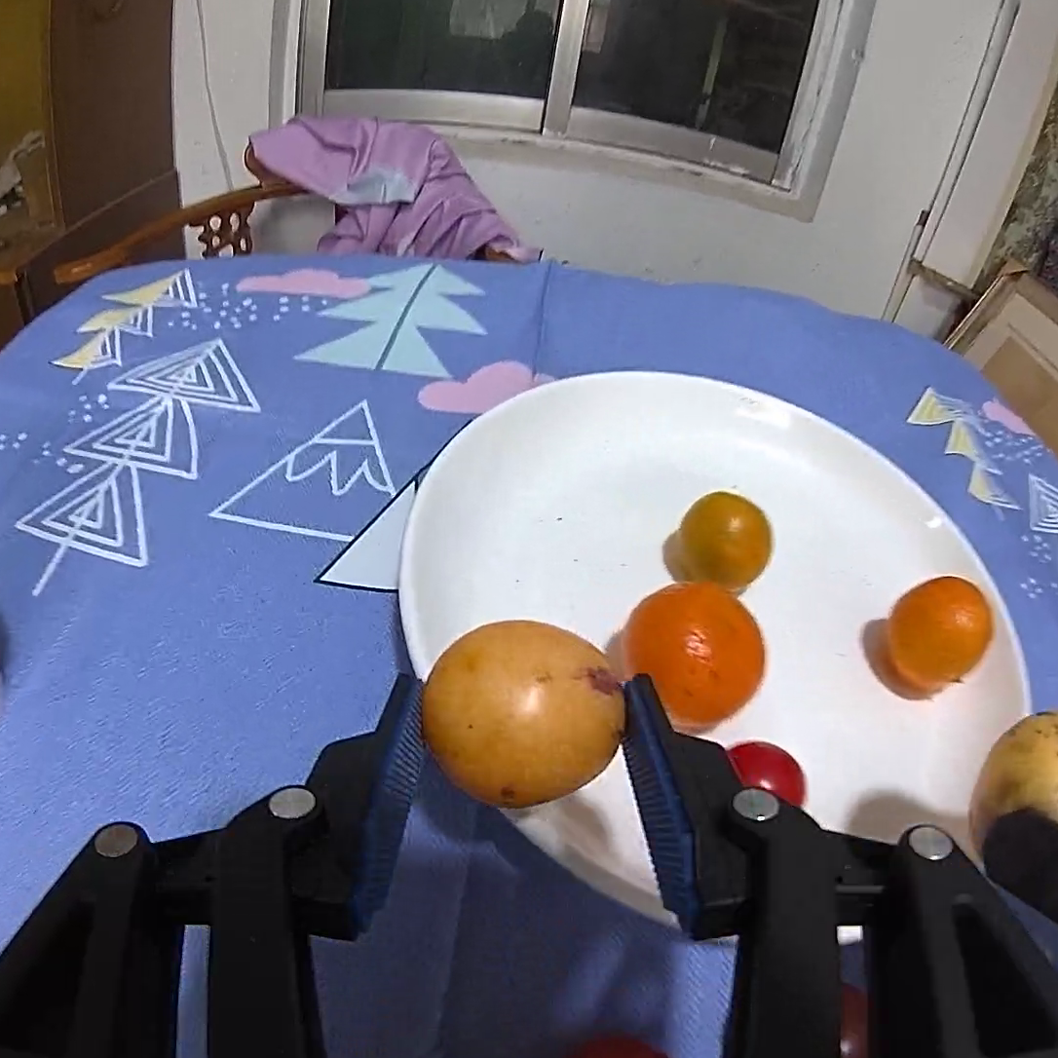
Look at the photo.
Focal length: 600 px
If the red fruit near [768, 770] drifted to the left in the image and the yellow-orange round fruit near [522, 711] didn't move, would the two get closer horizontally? Yes.
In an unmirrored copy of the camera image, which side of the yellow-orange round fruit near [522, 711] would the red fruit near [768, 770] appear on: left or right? Right.
